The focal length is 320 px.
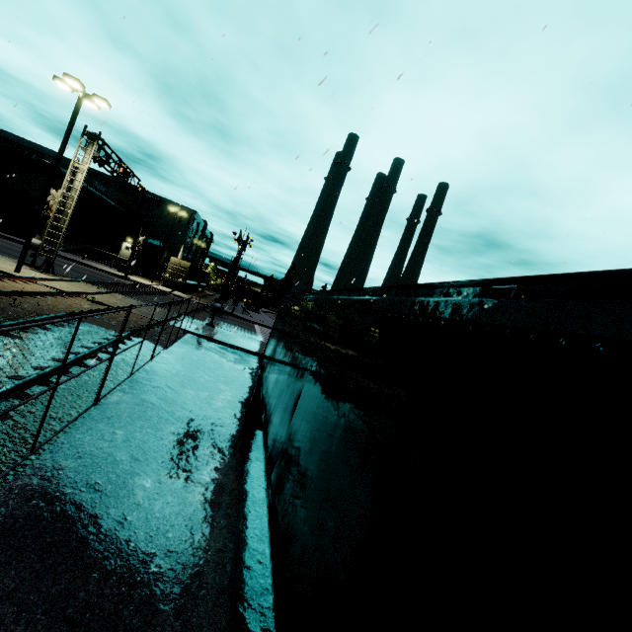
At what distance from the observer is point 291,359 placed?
5.81 metres

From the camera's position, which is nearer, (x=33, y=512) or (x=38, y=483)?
(x=33, y=512)

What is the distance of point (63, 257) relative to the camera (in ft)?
110

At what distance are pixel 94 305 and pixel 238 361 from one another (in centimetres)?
764

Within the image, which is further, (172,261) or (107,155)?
(172,261)

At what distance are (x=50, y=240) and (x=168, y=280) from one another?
2343 cm

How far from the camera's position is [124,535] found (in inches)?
161

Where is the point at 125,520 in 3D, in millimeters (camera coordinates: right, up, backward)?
(-2580, -2781, -4289)

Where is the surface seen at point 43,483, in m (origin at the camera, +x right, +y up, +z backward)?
(-3.55, -2.18, -4.12)

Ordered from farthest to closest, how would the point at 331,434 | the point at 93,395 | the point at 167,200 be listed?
the point at 167,200 → the point at 93,395 → the point at 331,434

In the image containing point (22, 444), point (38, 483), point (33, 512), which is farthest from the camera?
point (22, 444)

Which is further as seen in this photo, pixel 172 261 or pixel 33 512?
pixel 172 261

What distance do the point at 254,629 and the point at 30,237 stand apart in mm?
20096

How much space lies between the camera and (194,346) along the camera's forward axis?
48.9 feet

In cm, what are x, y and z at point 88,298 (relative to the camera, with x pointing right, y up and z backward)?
(-1174, 89, -1630)

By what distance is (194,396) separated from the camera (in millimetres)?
9562

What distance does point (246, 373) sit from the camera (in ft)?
48.1

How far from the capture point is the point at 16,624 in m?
2.82

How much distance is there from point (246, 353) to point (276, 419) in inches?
532

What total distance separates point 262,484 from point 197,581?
8.37ft

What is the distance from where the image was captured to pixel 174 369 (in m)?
10.5

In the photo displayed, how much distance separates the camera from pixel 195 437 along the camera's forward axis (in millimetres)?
7293

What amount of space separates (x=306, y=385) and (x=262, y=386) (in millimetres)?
4639
